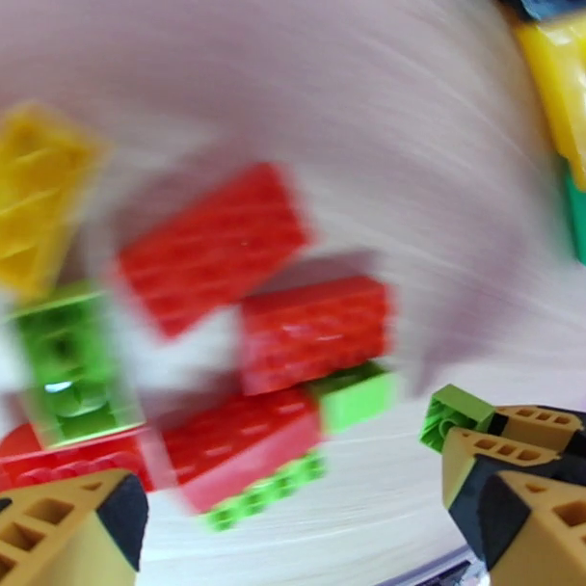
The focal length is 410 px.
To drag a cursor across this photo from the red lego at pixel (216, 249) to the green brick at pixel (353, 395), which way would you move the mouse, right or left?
right
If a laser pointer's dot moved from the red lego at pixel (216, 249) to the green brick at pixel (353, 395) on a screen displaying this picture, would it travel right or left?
right
